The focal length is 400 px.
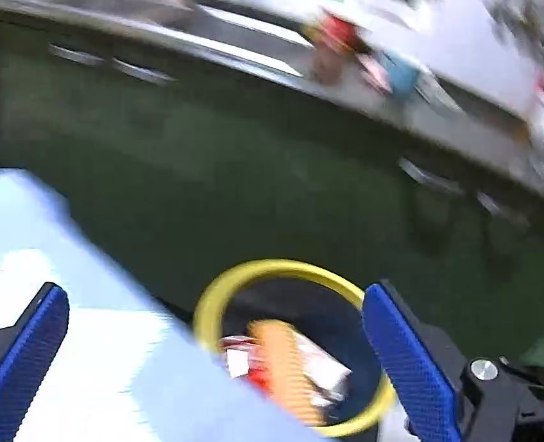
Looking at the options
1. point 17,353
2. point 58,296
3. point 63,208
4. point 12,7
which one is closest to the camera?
point 17,353

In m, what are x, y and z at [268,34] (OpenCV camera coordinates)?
(0.002, -0.519, 1.025)

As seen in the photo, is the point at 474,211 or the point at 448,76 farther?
the point at 448,76

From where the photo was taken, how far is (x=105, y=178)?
944mm

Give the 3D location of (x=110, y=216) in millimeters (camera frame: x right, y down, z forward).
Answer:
(-436, -8, 1012)

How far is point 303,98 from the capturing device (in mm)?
719

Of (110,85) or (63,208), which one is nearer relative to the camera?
(110,85)

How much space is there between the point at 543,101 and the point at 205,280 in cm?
115.1

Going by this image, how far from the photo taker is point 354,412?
42.3cm

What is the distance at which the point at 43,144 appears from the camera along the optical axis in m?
0.94

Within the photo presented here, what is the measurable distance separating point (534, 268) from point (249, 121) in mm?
744

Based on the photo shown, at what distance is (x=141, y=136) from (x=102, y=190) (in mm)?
226

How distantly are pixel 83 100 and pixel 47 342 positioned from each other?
89.4 centimetres

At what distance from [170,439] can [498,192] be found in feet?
2.44

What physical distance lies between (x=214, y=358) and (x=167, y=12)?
0.99 m

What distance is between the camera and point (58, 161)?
3.147 ft

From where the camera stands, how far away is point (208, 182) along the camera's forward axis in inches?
34.47

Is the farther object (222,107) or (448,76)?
(448,76)

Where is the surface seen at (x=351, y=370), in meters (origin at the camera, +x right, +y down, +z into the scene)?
(0.109, 0.198, 0.493)

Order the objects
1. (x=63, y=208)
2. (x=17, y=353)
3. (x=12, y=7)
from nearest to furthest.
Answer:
(x=17, y=353) < (x=12, y=7) < (x=63, y=208)

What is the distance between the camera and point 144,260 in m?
1.07

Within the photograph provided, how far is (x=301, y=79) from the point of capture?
2.446 feet

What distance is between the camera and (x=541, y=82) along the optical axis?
1055 mm
